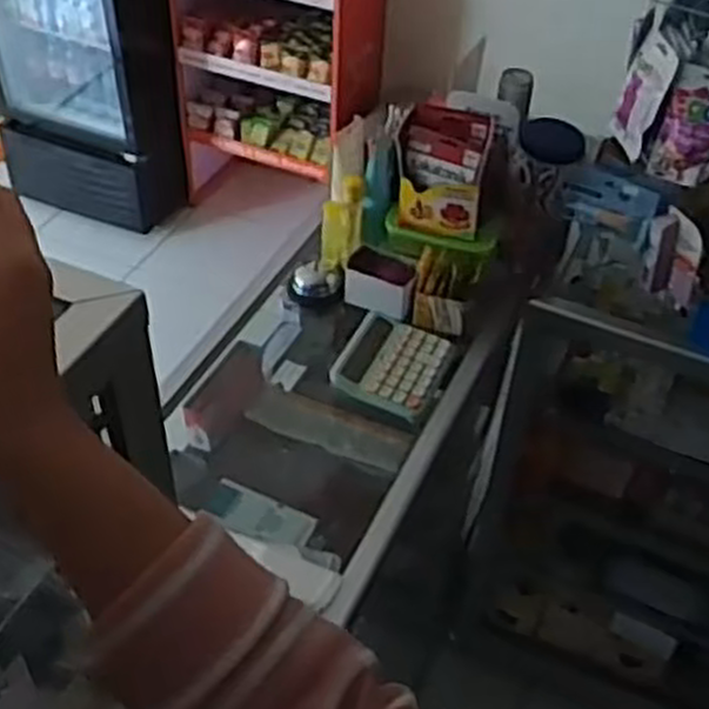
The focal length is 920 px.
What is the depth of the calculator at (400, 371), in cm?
122.2
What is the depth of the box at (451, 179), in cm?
127.2
